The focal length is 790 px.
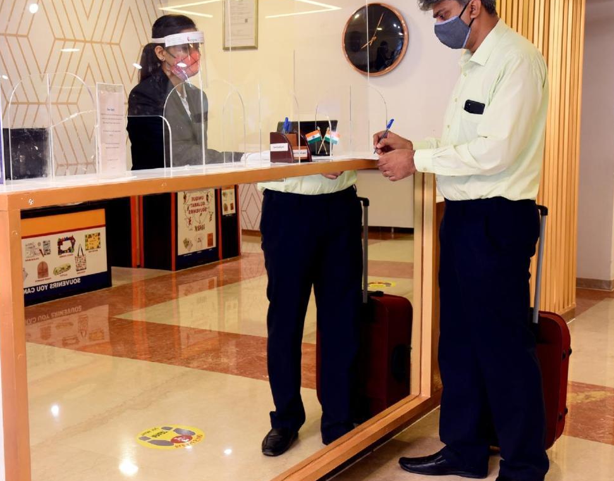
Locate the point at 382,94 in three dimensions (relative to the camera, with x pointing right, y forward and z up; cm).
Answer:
(42, 432, 80)

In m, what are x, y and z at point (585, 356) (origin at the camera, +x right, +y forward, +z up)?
(1.58, 4.48, -0.66)

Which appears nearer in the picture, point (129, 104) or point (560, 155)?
point (129, 104)

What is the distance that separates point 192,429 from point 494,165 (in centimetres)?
166

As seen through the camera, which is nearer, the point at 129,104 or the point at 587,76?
the point at 129,104

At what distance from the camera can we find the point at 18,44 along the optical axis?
1987 millimetres

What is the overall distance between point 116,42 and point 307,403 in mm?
1869

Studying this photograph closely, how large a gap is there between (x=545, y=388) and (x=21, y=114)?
2.07 m

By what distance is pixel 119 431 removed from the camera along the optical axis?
3255 millimetres

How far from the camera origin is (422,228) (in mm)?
3337

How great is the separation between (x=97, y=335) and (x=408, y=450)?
7.37 feet

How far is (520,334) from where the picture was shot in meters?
2.69

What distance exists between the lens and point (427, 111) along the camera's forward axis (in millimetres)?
4125

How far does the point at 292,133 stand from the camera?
274 cm

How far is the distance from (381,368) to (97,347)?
192 cm

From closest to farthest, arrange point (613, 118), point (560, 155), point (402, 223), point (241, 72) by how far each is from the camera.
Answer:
point (241, 72) → point (402, 223) → point (560, 155) → point (613, 118)

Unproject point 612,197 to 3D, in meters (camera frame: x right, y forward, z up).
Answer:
(2.40, 6.17, 0.33)

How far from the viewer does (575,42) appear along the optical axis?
5262mm

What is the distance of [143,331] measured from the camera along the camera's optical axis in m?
4.74

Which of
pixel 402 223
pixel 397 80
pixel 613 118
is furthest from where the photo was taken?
pixel 613 118

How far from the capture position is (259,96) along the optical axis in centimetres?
295

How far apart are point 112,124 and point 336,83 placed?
153 centimetres

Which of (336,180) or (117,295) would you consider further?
(117,295)
